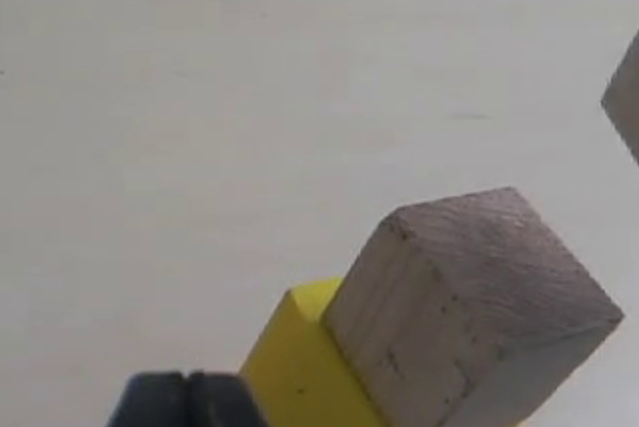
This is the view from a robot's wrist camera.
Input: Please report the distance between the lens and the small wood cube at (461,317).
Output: About 25.1 centimetres
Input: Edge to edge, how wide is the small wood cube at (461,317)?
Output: About 6.9 centimetres
